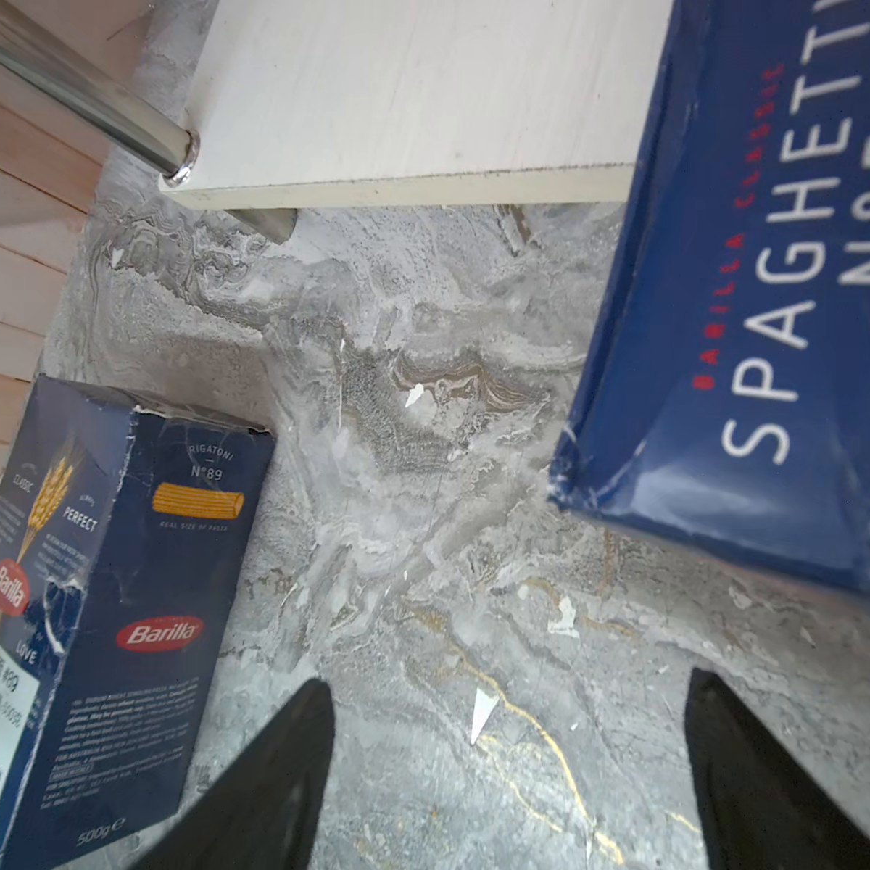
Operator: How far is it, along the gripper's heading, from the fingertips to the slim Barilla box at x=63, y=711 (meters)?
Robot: 0.073 meters
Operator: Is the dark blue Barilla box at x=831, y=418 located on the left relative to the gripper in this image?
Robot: no
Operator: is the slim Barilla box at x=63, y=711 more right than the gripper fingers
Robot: no
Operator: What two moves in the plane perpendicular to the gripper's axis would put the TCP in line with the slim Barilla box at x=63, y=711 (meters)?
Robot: left 0.192 meters, down 0.108 meters
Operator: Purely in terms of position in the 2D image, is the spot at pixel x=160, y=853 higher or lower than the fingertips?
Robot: lower
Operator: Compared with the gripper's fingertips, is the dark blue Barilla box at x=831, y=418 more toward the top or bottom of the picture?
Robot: top
